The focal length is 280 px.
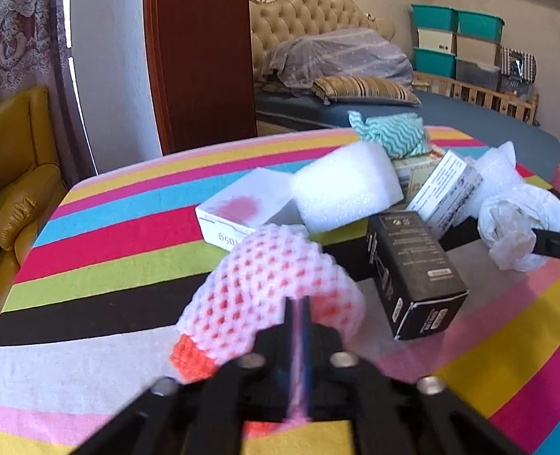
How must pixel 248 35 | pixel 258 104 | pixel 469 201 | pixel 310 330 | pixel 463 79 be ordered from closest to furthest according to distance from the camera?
1. pixel 310 330
2. pixel 469 201
3. pixel 248 35
4. pixel 258 104
5. pixel 463 79

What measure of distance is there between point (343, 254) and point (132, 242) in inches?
8.02

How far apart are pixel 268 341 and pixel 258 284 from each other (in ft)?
0.16

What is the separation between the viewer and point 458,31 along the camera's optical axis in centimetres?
223.1

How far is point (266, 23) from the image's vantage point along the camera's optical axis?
164.8cm

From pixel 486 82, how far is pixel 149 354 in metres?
3.65

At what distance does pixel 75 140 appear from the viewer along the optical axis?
1206 millimetres

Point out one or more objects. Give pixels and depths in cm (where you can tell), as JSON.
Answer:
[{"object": "bag", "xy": [521, 225], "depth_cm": 14.3}, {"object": "pink-and-white foam fruit net", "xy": [263, 283]}, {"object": "black carton", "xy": [417, 274], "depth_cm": 14.4}, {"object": "white foam block", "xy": [344, 193], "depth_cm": 19.4}, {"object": "striped table", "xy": [108, 265], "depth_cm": 22.9}, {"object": "white box", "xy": [244, 211], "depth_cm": 21.9}]

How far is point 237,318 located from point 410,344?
106 mm

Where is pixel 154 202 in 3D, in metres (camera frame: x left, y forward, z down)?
(0.153, 0.317, -0.031)

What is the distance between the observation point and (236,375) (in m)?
0.07

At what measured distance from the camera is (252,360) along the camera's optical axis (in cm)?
7.9

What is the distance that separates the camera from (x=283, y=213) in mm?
217

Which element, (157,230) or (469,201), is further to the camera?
(157,230)

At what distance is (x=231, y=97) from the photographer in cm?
69.6

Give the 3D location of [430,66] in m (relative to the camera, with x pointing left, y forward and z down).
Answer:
(-1.861, 2.744, -2.069)

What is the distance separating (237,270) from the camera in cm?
15.1

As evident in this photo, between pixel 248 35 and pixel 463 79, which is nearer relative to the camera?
pixel 248 35
